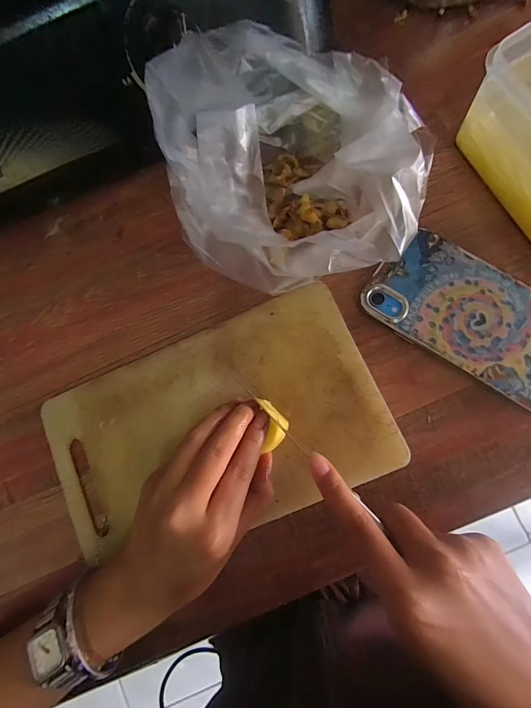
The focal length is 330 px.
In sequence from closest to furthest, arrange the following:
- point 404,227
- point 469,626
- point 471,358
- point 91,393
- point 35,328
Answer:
1. point 469,626
2. point 404,227
3. point 471,358
4. point 91,393
5. point 35,328

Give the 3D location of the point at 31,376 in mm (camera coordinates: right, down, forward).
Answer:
(-197, 19, 277)

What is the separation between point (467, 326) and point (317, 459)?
14.4 cm

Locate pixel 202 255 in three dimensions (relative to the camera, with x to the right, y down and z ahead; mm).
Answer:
(-47, -73, 242)

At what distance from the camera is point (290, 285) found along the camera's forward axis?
0.240 metres

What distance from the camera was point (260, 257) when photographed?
220 mm

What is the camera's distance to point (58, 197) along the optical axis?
0.957ft

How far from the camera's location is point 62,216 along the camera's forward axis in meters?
0.292

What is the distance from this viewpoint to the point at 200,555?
0.173m

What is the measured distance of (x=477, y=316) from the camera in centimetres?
23.3

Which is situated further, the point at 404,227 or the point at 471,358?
the point at 471,358

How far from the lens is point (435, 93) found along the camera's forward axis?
0.271 m

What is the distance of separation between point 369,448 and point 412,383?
0.191 feet

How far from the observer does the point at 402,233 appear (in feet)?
0.635

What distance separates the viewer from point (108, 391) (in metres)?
0.257

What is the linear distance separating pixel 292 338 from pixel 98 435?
0.539 feet

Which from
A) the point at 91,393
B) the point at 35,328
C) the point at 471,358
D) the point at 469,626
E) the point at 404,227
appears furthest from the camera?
the point at 35,328

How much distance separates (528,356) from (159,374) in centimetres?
26.5

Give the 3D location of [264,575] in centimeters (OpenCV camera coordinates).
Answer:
(-0.1, 16.0, 23.8)

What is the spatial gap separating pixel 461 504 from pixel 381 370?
0.106 metres

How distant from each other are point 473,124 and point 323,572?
13.09 inches

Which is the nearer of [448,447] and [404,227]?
[404,227]

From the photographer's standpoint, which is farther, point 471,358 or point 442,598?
point 471,358
